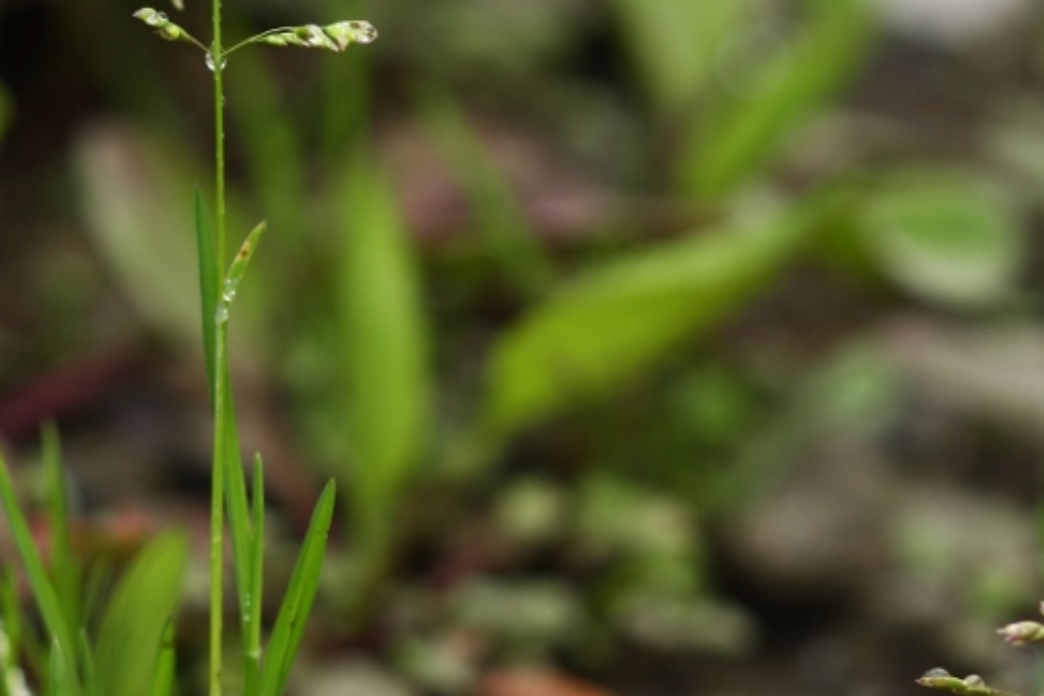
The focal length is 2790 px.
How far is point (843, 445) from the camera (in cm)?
43.0
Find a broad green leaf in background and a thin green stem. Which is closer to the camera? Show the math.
Broad green leaf in background: at (381, 346), depth: about 36.4 cm
Thin green stem: at (217, 324), depth: about 23.5 cm
Compare the depths: 23.5 < 36.4
Closer: thin green stem
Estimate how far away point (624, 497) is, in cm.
39.4
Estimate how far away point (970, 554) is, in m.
0.403
